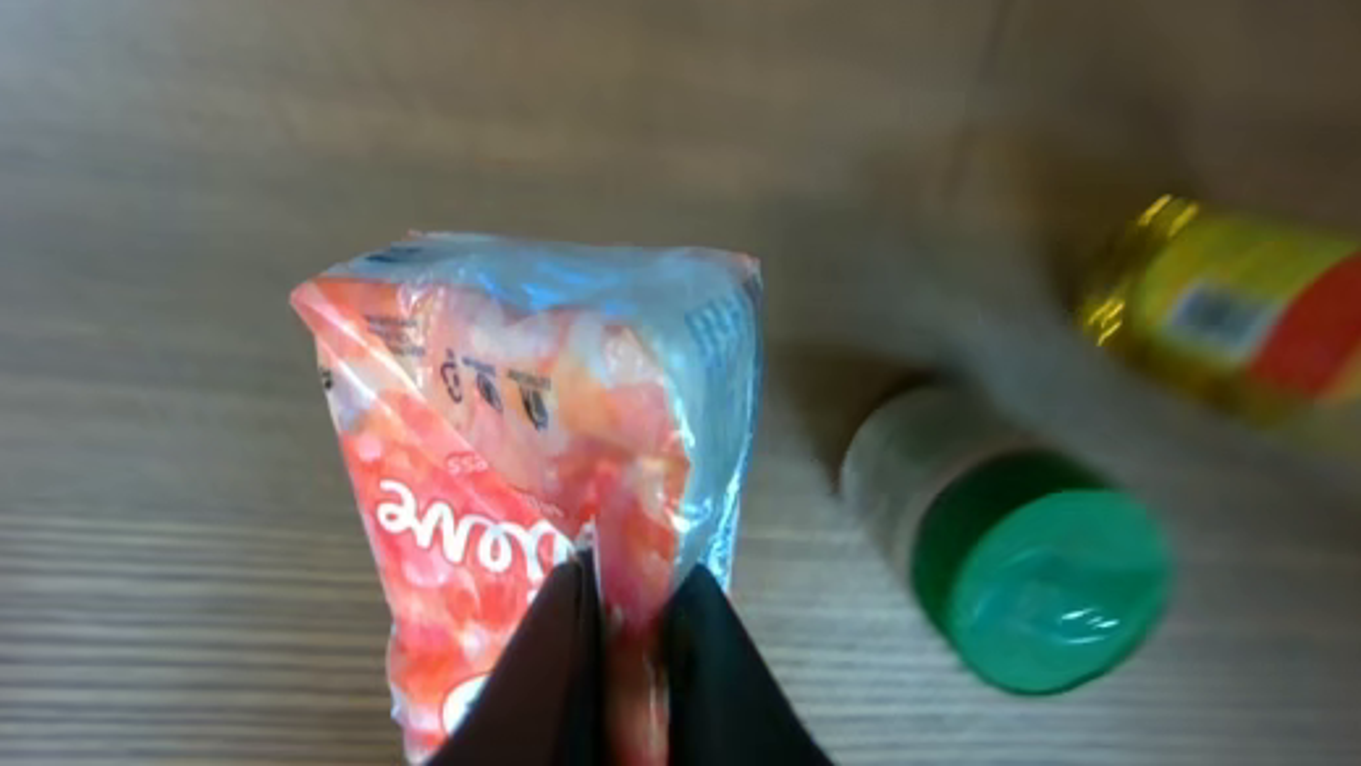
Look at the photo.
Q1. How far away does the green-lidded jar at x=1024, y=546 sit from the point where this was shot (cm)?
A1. 22.5 centimetres

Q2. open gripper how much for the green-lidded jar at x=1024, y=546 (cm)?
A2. 6.1 centimetres

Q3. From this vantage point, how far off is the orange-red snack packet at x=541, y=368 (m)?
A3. 0.084 metres

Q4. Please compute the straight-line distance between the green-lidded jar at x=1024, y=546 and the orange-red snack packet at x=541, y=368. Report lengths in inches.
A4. 7.5 inches

